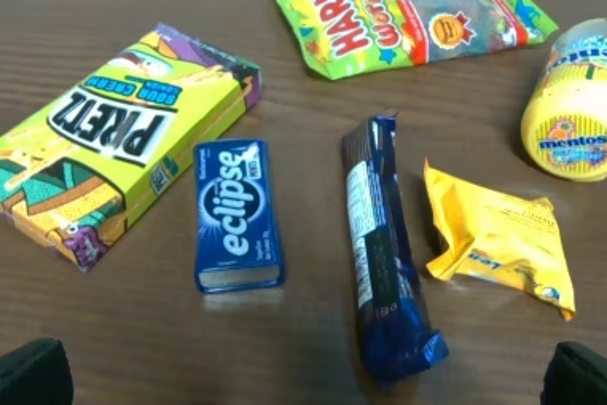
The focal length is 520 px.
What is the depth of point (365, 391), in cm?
21.4
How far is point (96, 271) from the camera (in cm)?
24.6
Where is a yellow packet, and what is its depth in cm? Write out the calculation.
Pixel: (496, 227)
Edges: (487, 280), (512, 196)
Size in the image = √((512 - 487)² + (280 - 196)²) = 88 px
Physical size ≈ 4.0 cm
Distance from the camera = focal length × physical size / size in the image = 520 × 4.0 / 88 = 23.6 cm
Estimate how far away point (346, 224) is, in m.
0.269
